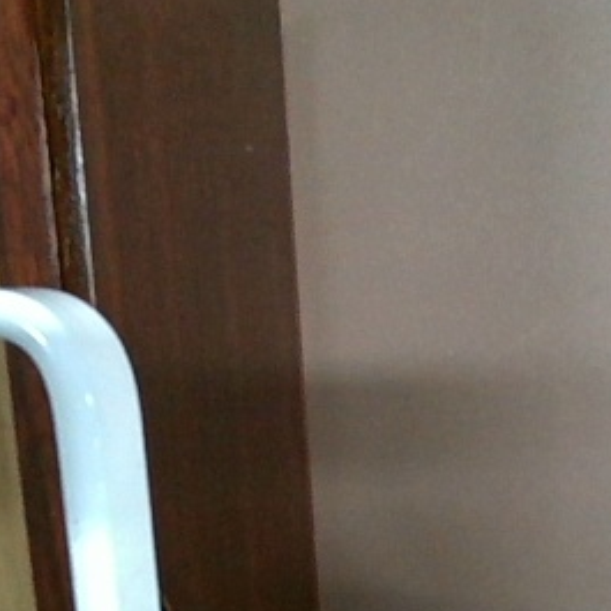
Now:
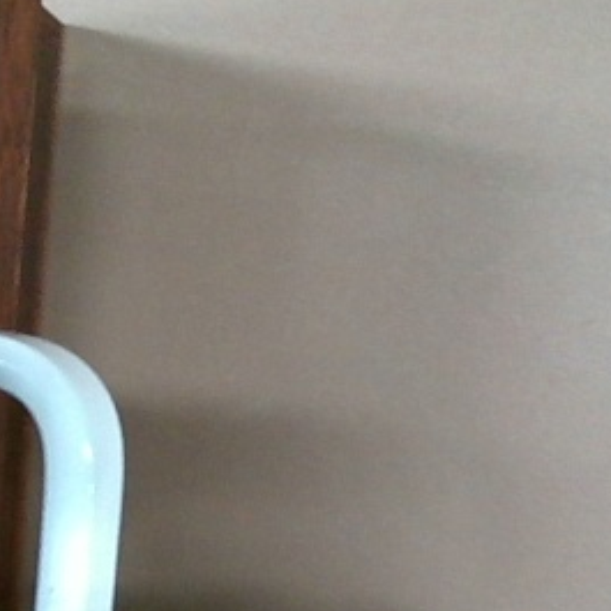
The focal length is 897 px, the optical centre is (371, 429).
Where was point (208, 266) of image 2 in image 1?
[461, 191]
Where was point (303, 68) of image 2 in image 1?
out of view
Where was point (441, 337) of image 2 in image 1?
out of view
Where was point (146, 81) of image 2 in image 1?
[369, 11]
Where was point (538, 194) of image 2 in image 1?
out of view
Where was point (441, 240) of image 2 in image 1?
out of view
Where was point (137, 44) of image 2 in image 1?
out of view
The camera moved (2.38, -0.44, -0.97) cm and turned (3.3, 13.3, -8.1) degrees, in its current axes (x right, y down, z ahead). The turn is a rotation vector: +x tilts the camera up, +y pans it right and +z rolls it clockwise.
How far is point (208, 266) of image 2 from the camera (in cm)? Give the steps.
Same point in image 1: (461, 191)
Lens distortion: small
With the camera's turn undone = (461, 191) rotated by (-3.3, -13.3, 8.1) degrees = (281, 246)
Parallax in x = 281 - 208 = 73 px
Pixels from centre = 281 - 371 = -90 px
Depth = (focal length * move right - pixels from centre * move ahead) / parallax = (897 * 2.38 - (-90) * (-0.97)) / 73 = (2134.86 - 87.3) / 73 = 2047.56 / 73 = 28.0 cm
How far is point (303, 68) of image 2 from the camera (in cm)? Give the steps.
Same point in image 1: out of view, so can't triangulate
Estimated depth ≈ 26.7 cm
